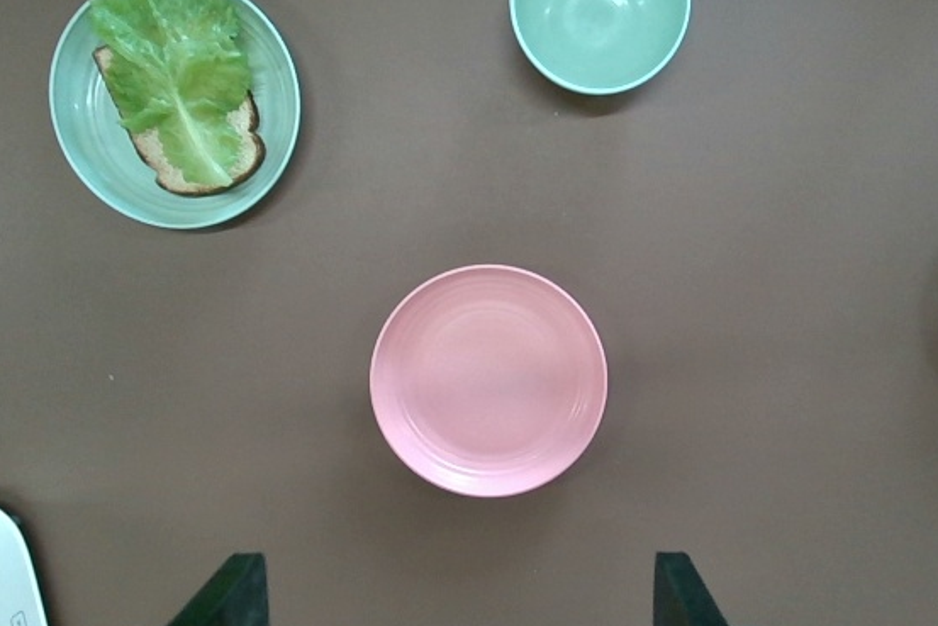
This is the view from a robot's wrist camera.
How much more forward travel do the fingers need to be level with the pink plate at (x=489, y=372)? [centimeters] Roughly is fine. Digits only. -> 40
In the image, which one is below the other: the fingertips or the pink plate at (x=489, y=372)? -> The fingertips.
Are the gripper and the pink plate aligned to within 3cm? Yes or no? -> Yes.
